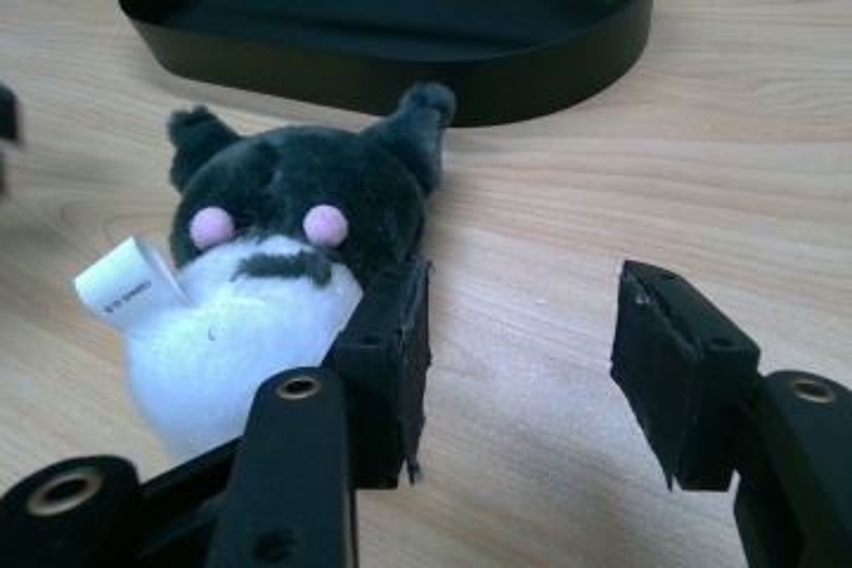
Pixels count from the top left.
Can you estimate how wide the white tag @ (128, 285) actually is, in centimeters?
approximately 1.5 cm
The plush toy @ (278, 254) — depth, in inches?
approximately 4.6 in
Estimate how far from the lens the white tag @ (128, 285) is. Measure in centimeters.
approximately 9.7 cm
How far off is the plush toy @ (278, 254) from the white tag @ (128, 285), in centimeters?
approximately 2.9 cm
